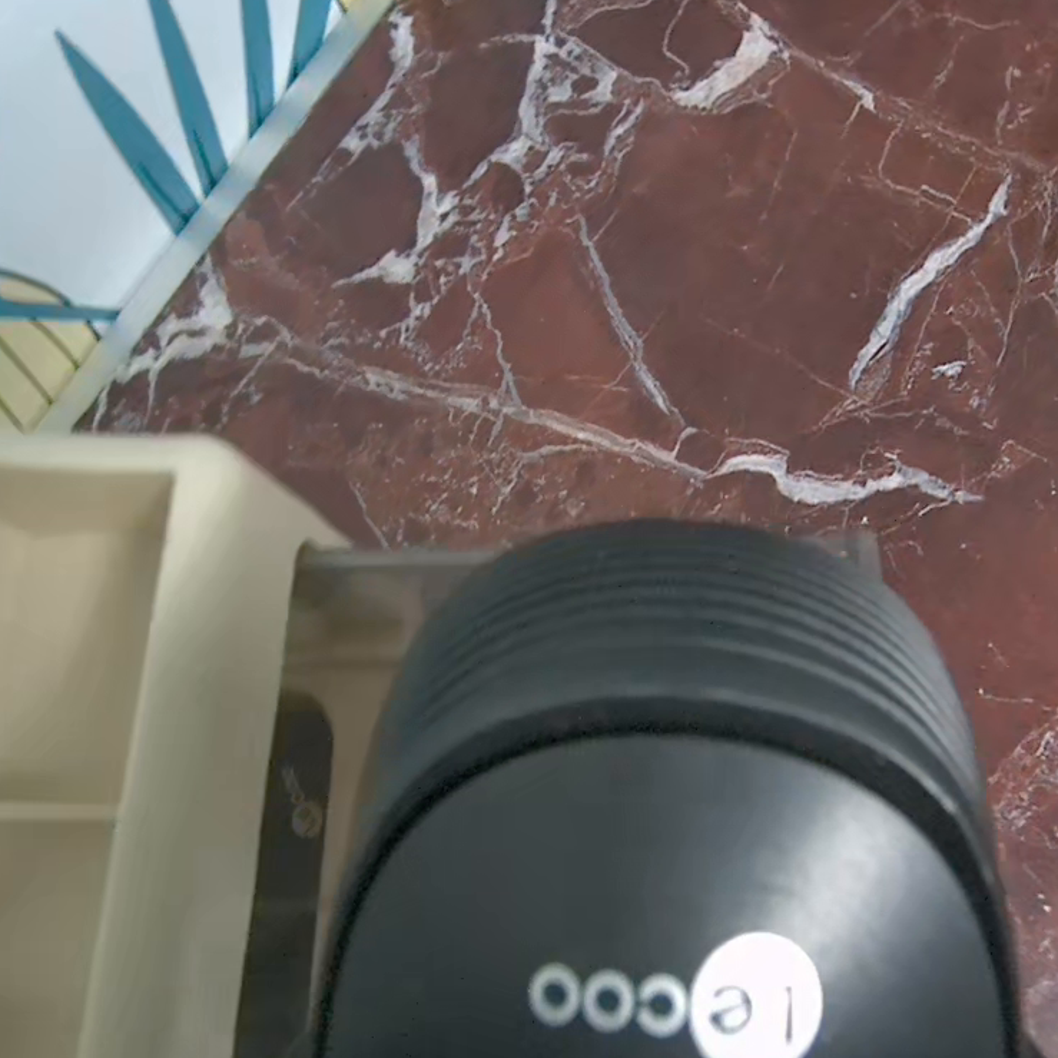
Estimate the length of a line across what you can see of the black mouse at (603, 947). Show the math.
Actual size ≈ 5.2 cm
Edge pixels: (322, 947), (1011, 947)
Size in the image = 1011 − 322 = 689 px
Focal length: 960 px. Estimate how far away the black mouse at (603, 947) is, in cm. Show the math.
Distance = focal length × actual size / size in the image = 960 × 5.2 / 689 = 7.2 cm
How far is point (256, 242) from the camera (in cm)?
49.6
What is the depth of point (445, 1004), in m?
0.069
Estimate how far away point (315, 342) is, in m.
0.474
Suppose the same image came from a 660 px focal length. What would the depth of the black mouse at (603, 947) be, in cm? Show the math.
Distance = focal length × actual size / size in the image = 660 × 5.2 / 689 = 5.0 cm
